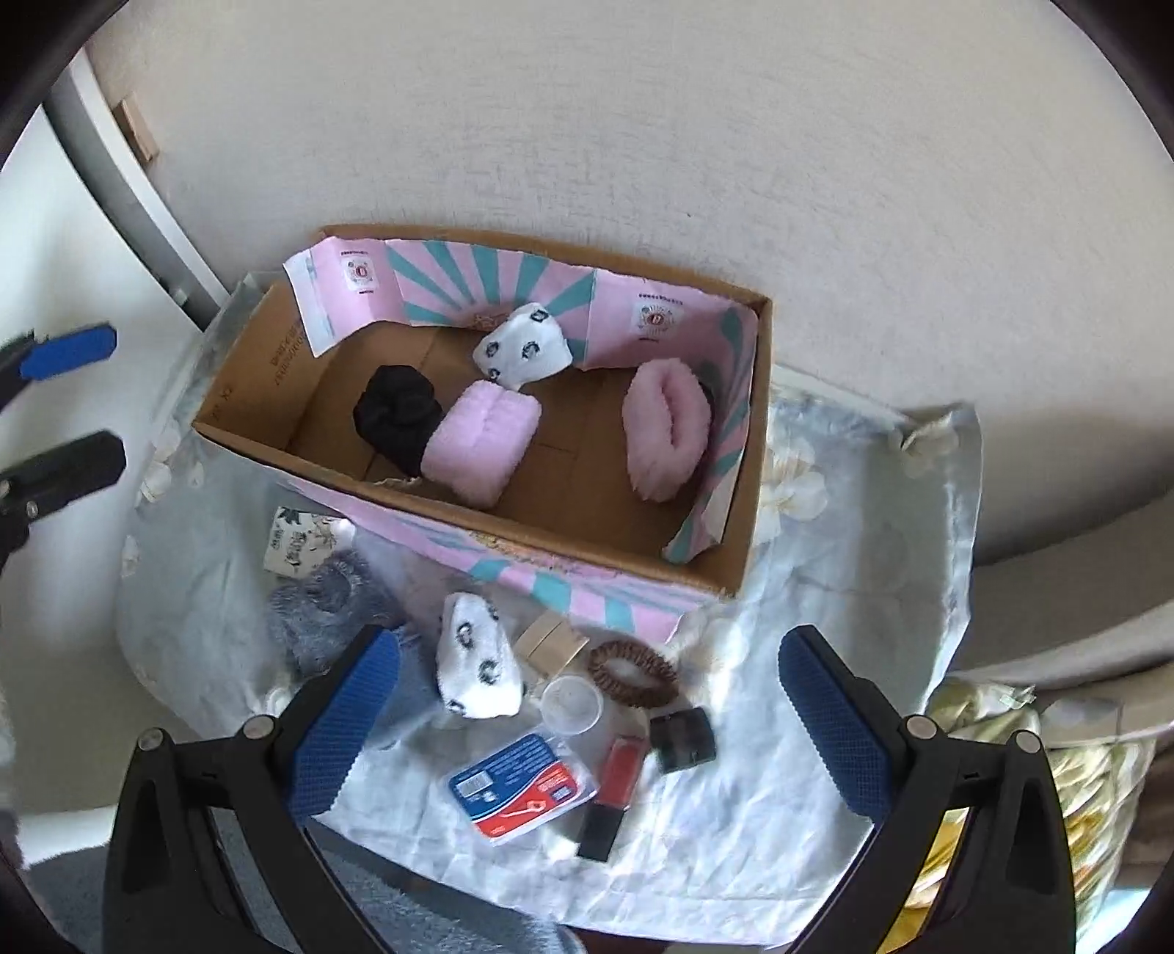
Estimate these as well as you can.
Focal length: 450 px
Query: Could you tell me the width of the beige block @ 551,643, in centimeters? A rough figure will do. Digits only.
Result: 3
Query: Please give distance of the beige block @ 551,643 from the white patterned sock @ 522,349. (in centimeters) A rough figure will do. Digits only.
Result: 17
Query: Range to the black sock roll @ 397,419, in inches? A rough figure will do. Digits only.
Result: 11
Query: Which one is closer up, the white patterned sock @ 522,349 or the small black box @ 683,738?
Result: small black box
